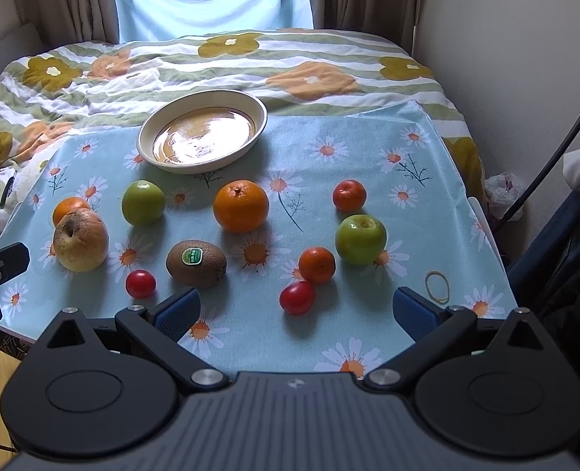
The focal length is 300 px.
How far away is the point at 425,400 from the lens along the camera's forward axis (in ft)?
0.159

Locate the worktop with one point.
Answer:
[372, 150]

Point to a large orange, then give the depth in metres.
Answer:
[242,206], 0.307 metres

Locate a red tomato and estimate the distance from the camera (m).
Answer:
[297, 298], 0.273 m

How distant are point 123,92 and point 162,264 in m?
0.928

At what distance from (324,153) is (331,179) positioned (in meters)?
0.050

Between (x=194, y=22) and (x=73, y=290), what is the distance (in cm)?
162.6

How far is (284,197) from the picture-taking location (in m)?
0.369

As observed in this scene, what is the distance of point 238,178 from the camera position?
38.7 centimetres

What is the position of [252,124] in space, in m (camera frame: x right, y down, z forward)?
(-0.057, -0.170, 0.439)

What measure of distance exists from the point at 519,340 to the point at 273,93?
0.858m

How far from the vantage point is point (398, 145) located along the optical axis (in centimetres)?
42.5

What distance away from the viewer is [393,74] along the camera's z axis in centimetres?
91.0

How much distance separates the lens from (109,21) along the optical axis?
1.151 meters

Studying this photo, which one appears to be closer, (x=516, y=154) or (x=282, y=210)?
(x=282, y=210)

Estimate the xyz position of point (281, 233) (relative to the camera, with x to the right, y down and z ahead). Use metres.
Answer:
(-0.010, -0.003, 0.339)

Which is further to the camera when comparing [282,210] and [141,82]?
[141,82]

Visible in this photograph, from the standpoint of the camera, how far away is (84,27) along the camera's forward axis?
106.9 cm

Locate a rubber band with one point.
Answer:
(437, 287)

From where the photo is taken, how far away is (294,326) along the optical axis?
0.278m

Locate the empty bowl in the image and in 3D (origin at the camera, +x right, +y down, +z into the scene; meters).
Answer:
[145,138], at (-0.221, -0.144, 0.405)

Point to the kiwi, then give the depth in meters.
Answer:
(196,263), 0.277 meters

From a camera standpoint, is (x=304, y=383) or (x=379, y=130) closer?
(x=304, y=383)
